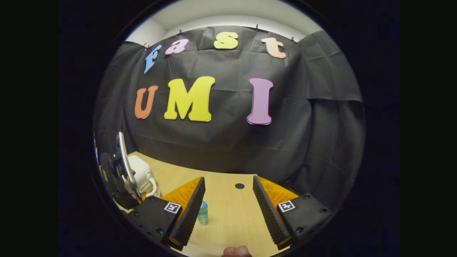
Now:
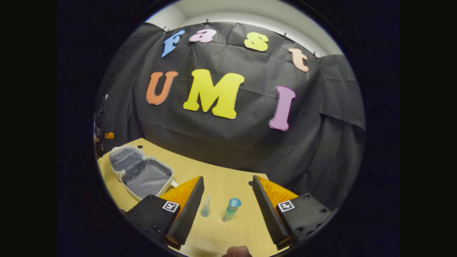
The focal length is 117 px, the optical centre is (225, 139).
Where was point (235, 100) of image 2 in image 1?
[208, 102]
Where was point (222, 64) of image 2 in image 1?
[194, 69]
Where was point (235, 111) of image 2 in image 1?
[210, 113]
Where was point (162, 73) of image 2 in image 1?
[145, 89]
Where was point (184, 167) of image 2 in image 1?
[173, 175]
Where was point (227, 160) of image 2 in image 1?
[214, 164]
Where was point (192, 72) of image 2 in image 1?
[169, 84]
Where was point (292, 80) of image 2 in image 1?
[268, 70]
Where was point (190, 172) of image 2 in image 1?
[178, 179]
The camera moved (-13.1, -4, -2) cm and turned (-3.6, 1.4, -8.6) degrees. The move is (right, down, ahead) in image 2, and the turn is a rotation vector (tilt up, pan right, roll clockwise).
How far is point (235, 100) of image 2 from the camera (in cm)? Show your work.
In image 1: (208, 102)
Lens distortion: too large to triangulate
Depth by eye ≈ 66.9 cm
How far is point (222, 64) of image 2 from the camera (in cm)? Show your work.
In image 1: (194, 69)
Lens distortion: too large to triangulate
Depth by eye ≈ 63.5 cm
